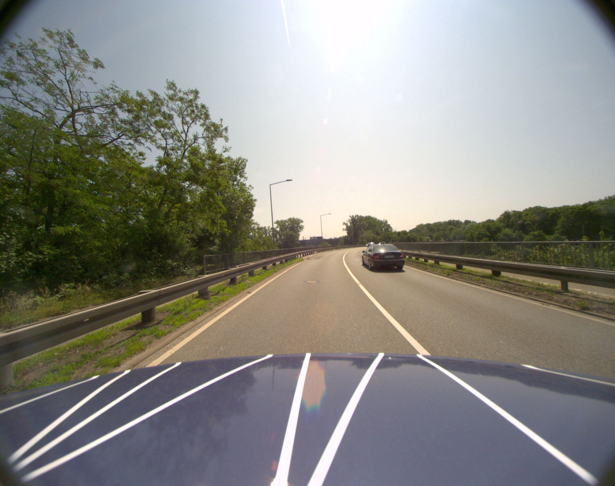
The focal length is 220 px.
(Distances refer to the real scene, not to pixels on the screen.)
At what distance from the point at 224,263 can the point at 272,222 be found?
1028 cm

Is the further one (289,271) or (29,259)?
(289,271)

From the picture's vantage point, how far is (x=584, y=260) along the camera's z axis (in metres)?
7.50

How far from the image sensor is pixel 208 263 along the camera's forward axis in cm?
1156

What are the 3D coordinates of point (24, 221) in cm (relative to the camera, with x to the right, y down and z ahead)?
(-695, -58, 527)

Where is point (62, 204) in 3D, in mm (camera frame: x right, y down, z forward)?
(-8590, -1418, 7542)

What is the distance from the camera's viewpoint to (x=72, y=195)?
248 inches

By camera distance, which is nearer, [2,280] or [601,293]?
[601,293]

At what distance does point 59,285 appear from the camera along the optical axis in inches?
250

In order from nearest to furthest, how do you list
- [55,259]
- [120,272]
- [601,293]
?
[601,293] → [55,259] → [120,272]

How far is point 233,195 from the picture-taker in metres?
14.3

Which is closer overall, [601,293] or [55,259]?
[601,293]

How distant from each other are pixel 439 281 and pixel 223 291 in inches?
327

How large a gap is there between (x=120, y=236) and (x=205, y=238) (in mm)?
11723

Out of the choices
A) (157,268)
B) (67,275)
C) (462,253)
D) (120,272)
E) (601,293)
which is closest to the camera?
(601,293)

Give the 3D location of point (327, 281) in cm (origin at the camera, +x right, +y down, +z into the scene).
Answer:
(82, 158, 942)

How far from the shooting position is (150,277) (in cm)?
894

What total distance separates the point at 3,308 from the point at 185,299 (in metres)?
4.21

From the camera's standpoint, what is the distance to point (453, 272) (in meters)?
9.57

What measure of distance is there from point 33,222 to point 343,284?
10134 millimetres

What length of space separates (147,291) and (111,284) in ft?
3.60

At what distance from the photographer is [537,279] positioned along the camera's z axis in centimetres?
559

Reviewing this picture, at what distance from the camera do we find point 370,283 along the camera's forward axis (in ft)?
29.2
